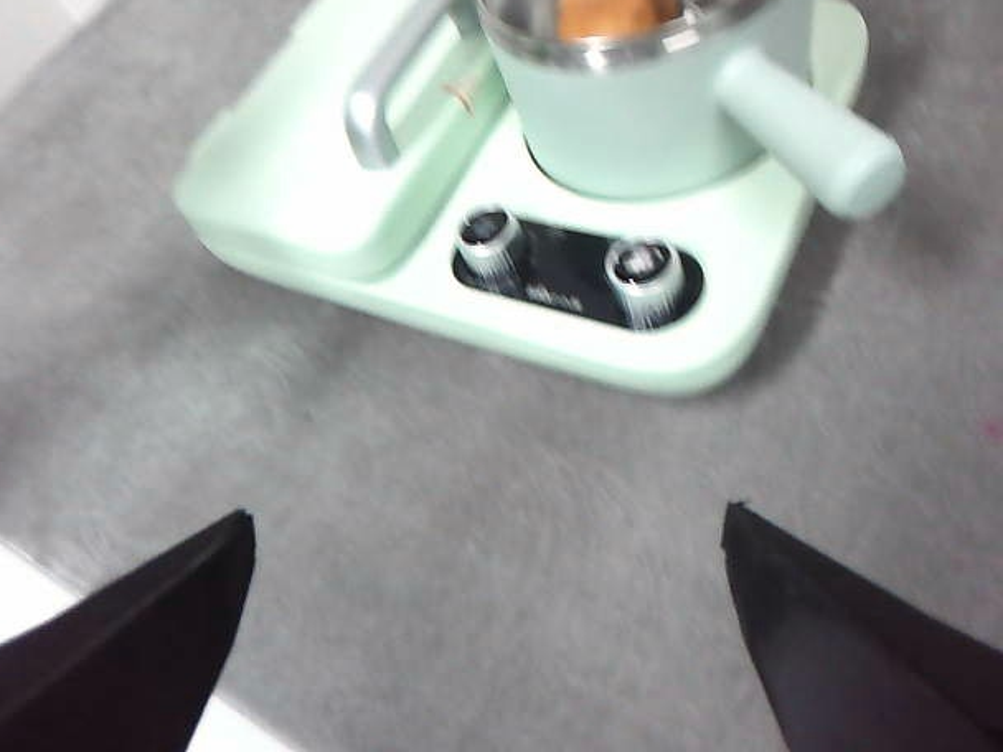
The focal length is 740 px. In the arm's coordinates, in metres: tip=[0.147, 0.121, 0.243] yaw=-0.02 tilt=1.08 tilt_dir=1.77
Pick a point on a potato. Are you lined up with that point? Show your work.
Potato: pixel (612, 0)
Spot straight below the gripper: below the picture
Error right in the picture ~ 0.030 m
Error up in the picture ~ 0.283 m
Picture right, in the arm's axes = (cos(yaw), sin(yaw)) = (cos(-0.02), sin(-0.02)) = (1.000, -0.020)
Picture up, in the arm's axes = (-sin(yaw), cos(yaw)) = (0.020, 1.000)
Move = error right * picture right + error up * picture up = 0.030 * (1.000, -0.020) + 0.283 * (0.020, 1.000) = (0.036, 0.282) m
New position = tip + move = (0.147, 0.121) + (0.036, 0.282) = (0.183, 0.403) m
Length of the move = sqrt(0.036**2 + 0.282**2) = 0.284 m
Lined up (within 0.02 m)? 0.284 >= 0.02, so no
